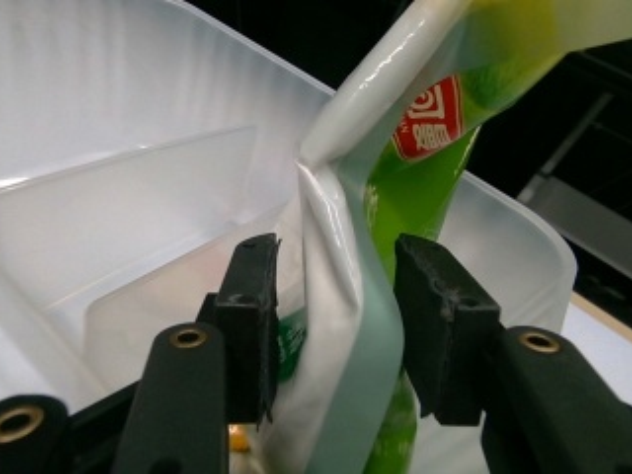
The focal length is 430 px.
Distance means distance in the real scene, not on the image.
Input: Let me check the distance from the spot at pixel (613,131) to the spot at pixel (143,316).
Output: 1.539 m
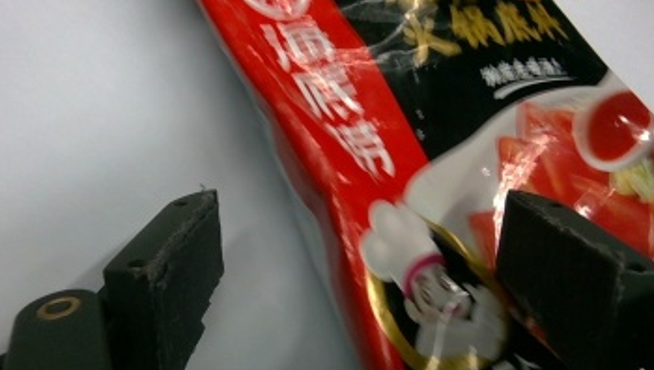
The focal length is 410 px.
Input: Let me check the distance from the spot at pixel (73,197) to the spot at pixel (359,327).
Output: 0.085 m
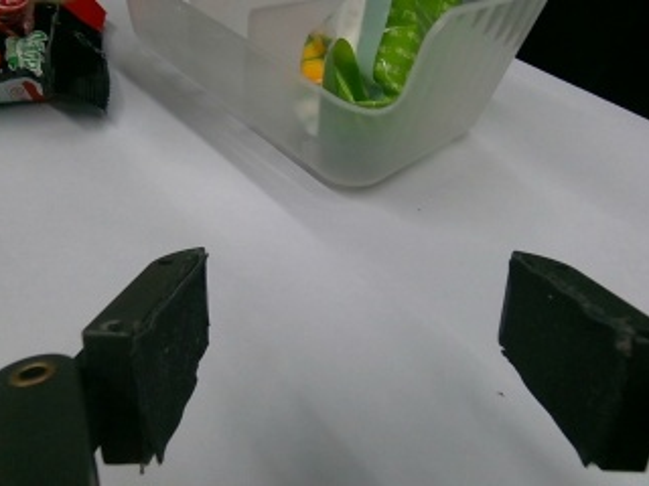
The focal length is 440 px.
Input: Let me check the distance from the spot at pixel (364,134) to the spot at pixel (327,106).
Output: 0.020 m
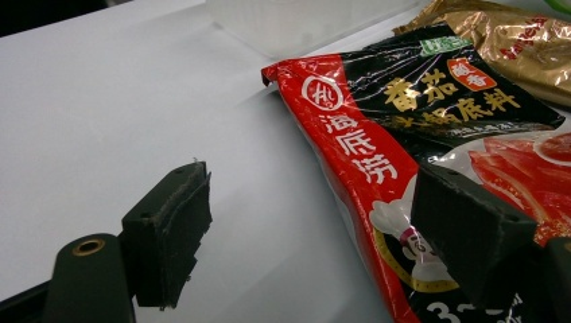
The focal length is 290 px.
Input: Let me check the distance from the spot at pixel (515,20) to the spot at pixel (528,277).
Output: 0.240 m
